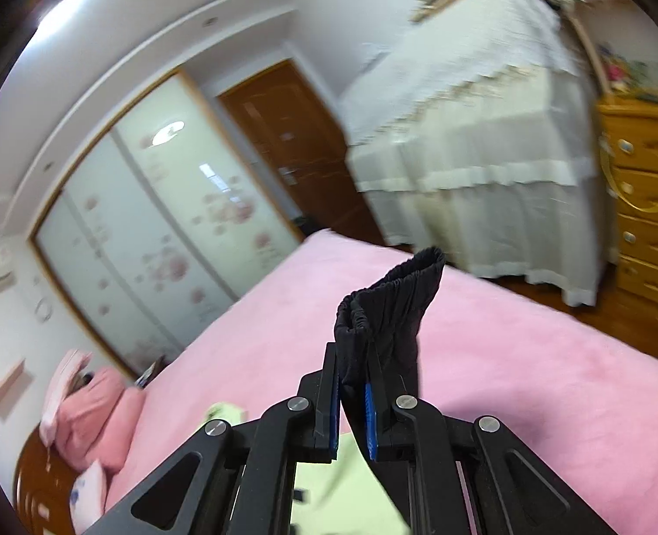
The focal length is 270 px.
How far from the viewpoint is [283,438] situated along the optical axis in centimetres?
6.2

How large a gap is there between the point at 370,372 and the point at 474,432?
0.044 metres

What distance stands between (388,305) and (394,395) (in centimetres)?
5.3

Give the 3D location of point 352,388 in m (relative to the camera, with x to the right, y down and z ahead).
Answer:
(0.009, 0.047, 0.096)

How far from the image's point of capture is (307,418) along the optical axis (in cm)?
7.4

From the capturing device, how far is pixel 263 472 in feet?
0.162

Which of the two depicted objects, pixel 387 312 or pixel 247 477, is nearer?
pixel 247 477

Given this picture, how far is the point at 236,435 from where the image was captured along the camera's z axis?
68 millimetres

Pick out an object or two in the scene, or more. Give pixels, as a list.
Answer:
- pink blanket (532, 378)

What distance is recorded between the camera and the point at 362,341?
0.094 m

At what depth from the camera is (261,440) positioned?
2.41 inches

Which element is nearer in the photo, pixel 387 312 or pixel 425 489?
pixel 425 489

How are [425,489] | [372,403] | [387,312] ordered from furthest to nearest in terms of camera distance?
[387,312]
[372,403]
[425,489]

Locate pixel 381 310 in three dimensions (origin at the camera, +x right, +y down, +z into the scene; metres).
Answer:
(0.025, 0.021, 0.126)

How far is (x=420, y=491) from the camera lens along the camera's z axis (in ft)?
0.138

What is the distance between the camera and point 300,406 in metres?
0.076

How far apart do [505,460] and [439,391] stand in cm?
30.1
